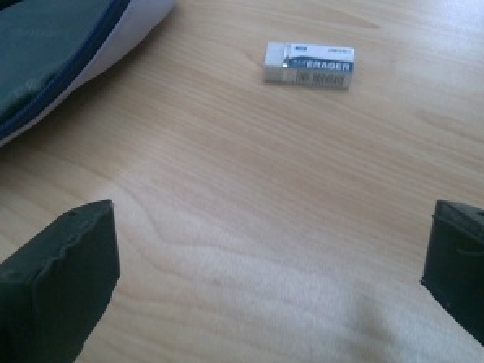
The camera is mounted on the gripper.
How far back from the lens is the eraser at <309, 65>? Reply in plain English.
Seen from the camera, the eraser at <309, 65> lies at a depth of 16.8 centimetres.
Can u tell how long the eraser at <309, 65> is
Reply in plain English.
From one end to the other, the eraser at <309, 65> is roughly 4.2 centimetres.
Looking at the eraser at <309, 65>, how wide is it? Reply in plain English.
Edge to edge, the eraser at <309, 65> spans 1.9 centimetres.
